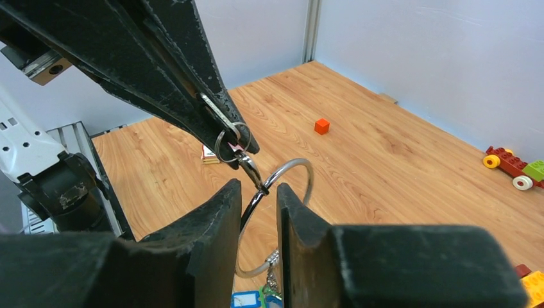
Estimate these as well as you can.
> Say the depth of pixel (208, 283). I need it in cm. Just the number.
7.3
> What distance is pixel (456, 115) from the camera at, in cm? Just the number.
65.4
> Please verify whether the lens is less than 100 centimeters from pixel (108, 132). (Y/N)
Y
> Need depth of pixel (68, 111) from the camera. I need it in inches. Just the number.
25.2
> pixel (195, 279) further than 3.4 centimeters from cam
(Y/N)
Y
